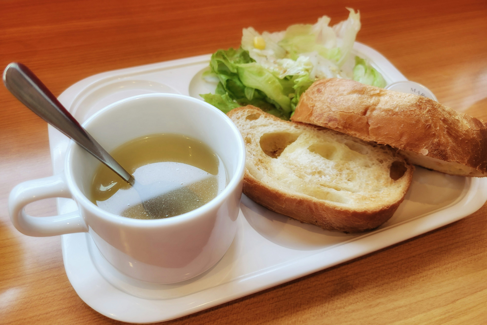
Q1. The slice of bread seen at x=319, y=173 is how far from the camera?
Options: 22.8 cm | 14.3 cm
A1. 22.8 cm

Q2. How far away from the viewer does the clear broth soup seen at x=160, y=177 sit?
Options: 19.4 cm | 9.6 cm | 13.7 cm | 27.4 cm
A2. 19.4 cm

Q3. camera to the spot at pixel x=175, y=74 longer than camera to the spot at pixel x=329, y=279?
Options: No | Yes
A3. Yes

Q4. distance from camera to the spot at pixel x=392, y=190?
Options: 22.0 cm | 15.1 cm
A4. 22.0 cm

